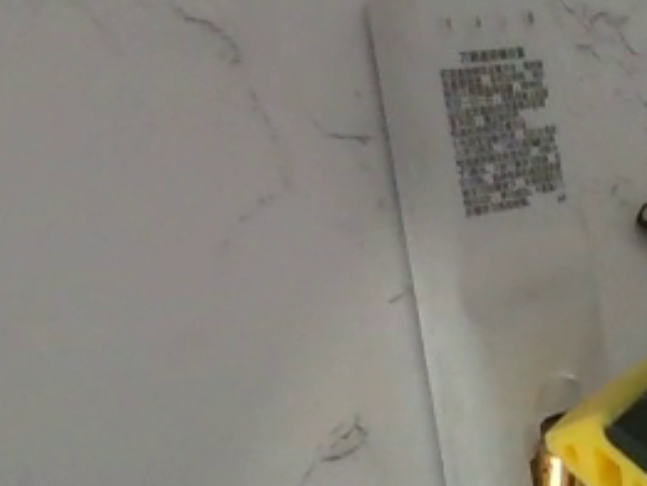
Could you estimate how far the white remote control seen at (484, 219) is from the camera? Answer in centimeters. Maybe 22.6 cm.
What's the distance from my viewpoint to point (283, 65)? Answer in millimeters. Its depth is about 221 mm.
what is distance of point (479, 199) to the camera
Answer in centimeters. Estimated at 22.5 cm.
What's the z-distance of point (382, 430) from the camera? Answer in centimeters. 23.2 cm, roughly.
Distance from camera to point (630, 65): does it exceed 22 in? No
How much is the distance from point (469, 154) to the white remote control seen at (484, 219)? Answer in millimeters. The distance is about 15 mm.
